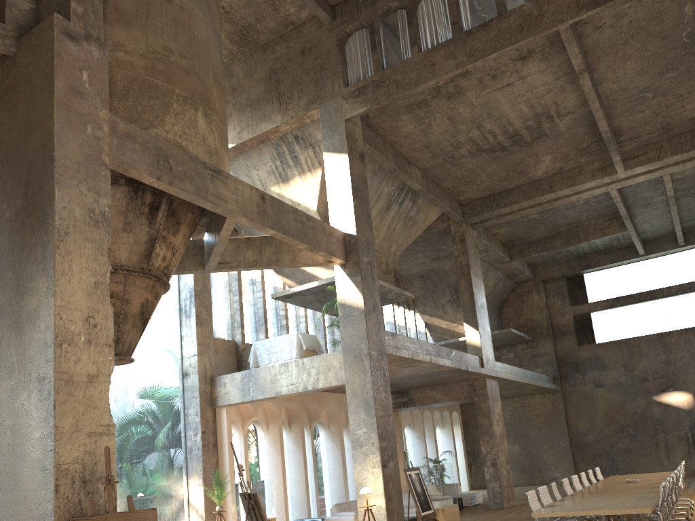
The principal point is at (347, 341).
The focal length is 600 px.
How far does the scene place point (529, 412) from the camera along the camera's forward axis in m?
26.0

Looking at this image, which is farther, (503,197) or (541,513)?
(503,197)

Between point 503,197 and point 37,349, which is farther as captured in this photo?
point 503,197

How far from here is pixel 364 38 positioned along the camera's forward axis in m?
12.9

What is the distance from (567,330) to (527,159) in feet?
37.8

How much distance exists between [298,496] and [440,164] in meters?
9.75

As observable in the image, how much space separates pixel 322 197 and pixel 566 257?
48.5 ft

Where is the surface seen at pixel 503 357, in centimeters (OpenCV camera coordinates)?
(702, 72, 2689)

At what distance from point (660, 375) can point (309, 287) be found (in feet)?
53.2

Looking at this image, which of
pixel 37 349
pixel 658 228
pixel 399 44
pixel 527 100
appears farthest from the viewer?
pixel 658 228

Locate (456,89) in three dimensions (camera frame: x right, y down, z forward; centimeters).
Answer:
(234, -542, 1282)

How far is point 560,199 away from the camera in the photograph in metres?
17.9

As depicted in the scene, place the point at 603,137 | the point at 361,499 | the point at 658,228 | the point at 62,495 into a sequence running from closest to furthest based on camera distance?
the point at 62,495
the point at 361,499
the point at 603,137
the point at 658,228

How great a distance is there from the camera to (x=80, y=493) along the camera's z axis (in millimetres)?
5278

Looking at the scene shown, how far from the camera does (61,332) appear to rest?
213 inches

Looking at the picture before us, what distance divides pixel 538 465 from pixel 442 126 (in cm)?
1647

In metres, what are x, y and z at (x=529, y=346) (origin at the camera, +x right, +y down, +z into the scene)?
(8.02, 0.23, 26.34)

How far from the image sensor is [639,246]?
23143mm

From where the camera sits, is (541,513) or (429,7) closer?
(541,513)

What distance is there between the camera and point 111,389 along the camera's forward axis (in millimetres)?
52221

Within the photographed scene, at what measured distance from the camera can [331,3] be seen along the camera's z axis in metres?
13.0

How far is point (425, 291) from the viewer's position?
2456 cm

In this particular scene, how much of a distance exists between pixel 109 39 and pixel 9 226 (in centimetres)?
385
